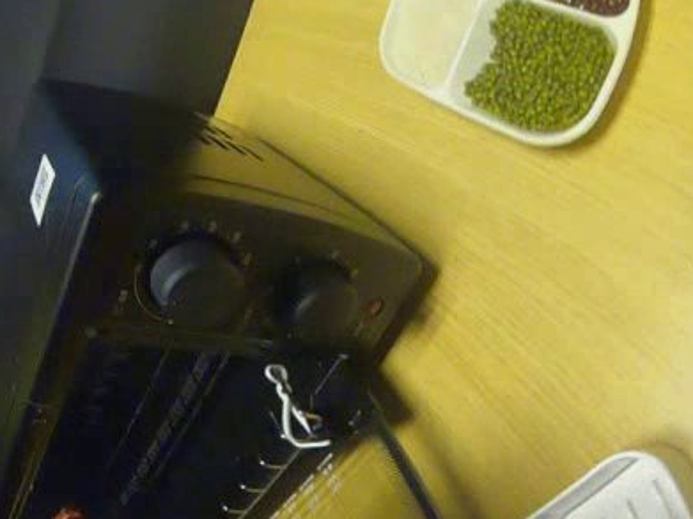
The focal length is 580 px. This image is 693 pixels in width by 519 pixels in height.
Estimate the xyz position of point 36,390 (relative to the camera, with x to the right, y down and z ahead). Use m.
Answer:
(-0.127, 0.063, 0.204)

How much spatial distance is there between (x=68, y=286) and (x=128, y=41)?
35.3 cm

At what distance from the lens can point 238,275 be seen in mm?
219

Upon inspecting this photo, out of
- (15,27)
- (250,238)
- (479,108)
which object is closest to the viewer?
(250,238)

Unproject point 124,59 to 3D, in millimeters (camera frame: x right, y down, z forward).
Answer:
(-175, -206, 450)

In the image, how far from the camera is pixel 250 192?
239 millimetres

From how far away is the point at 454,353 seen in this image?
31.0 cm

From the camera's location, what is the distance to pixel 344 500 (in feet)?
1.077

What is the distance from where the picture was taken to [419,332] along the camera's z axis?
33.1 cm

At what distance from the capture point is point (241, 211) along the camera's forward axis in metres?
0.222

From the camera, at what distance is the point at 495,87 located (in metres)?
0.293

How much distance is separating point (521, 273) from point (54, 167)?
0.784ft

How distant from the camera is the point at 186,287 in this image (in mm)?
207

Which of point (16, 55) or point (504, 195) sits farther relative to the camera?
point (16, 55)

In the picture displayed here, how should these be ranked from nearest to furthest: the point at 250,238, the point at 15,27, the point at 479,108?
the point at 250,238 < the point at 479,108 < the point at 15,27

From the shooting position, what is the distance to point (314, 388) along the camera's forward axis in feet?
1.000

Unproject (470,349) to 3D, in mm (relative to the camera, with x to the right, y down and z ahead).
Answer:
(71, 50, 303)

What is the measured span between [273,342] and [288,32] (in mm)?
315

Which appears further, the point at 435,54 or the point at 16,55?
the point at 16,55

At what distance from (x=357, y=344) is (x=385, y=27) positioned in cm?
22.8

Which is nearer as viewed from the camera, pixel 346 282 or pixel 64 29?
pixel 346 282

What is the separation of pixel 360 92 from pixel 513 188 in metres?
0.144

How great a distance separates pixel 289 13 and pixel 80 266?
14.13 inches
